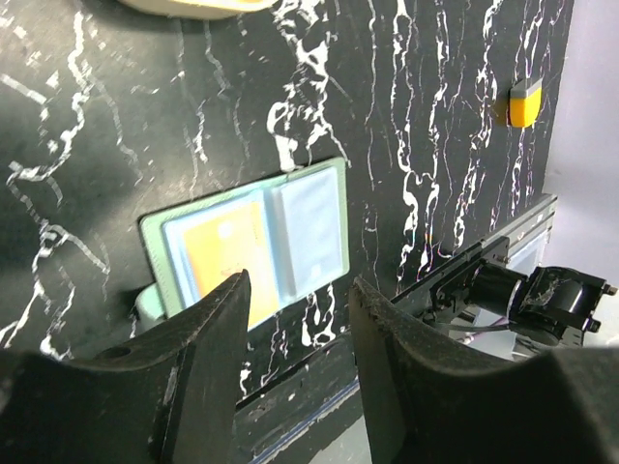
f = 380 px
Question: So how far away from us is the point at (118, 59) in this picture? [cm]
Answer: 18.3 centimetres

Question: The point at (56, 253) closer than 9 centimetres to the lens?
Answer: no

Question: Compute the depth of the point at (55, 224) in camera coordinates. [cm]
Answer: 18.4 centimetres

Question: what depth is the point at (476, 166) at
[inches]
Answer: 17.9 inches

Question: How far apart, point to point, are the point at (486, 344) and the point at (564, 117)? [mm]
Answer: 390 millimetres

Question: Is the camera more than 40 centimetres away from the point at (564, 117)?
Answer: yes

